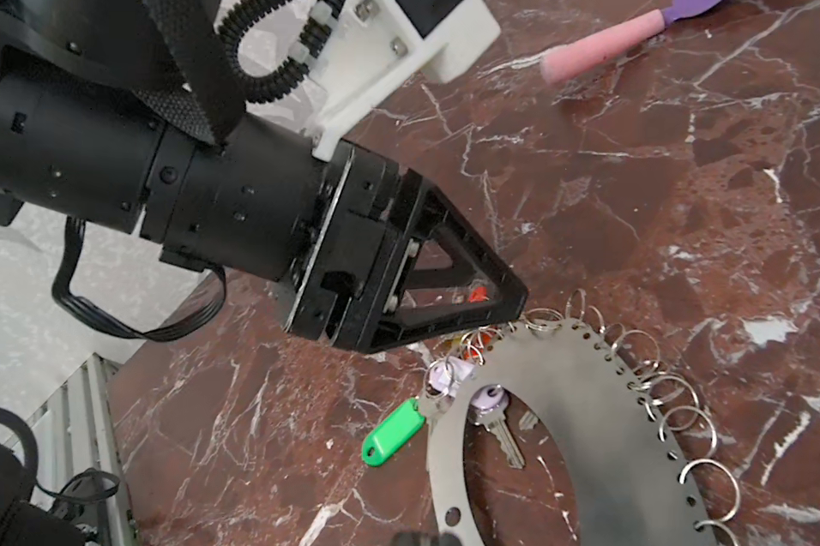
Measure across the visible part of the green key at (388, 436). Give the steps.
True size: about 4.7 cm
Edge pixels: (364, 461), (418, 408)
Size in pixels = sqrt((418 - 364)^2 + (461 - 408)^2) = 76 px
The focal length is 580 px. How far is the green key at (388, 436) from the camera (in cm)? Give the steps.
Depth = focal length * true size / size in pixels = 580 * 4.7 / 76 = 35.9 cm
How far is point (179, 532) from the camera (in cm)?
41.4
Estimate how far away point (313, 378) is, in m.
0.44
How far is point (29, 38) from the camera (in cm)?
16.1
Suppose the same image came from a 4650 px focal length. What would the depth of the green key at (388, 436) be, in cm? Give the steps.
Depth = focal length * true size / size in pixels = 4650 * 4.7 / 76 = 287.6 cm
